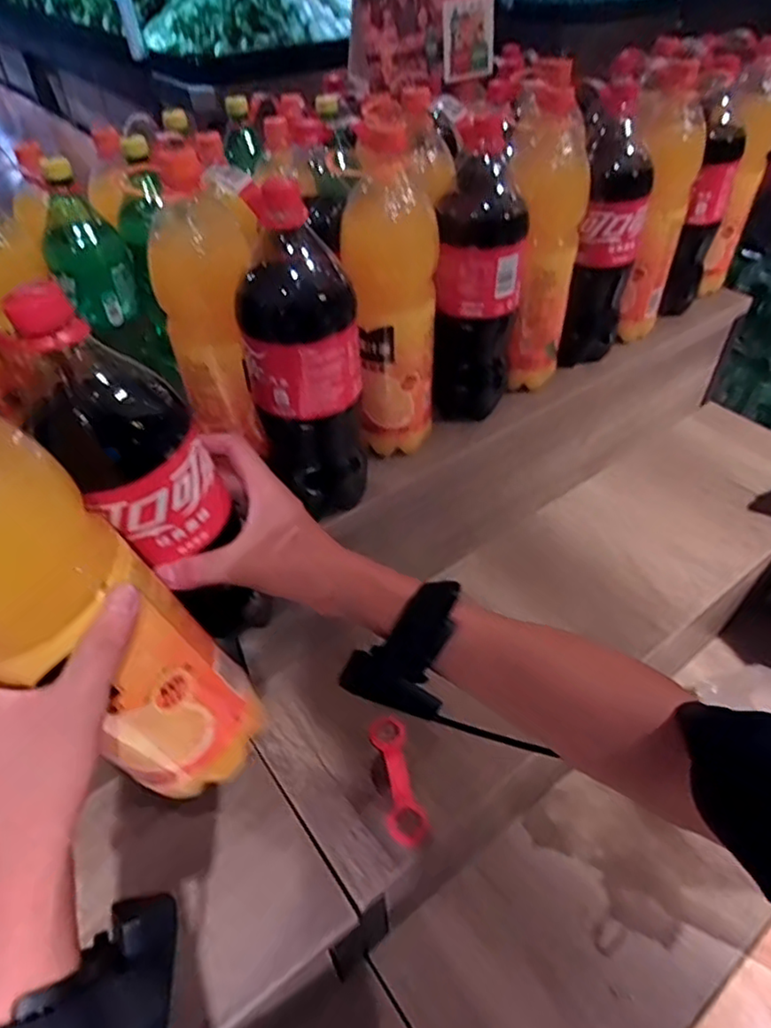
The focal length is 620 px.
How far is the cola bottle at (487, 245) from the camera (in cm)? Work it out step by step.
Edges: (483, 109), (479, 420)
Real size ≈ 35.9 cm
Size in the image = sqrt((483 - 479)^2 + (420 - 109)^2) = 311 px
Depth = focal length * real size / size in the image = 620 * 35.9 / 311 = 71.6 cm
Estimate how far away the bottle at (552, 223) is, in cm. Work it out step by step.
Edges: (552, 60), (548, 380)
Real size ≈ 38.4 cm
Size in the image = sqrt((552 - 548)^2 + (380 - 60)^2) = 320 px
Depth = focal length * real size / size in the image = 620 * 38.4 / 320 = 74.4 cm
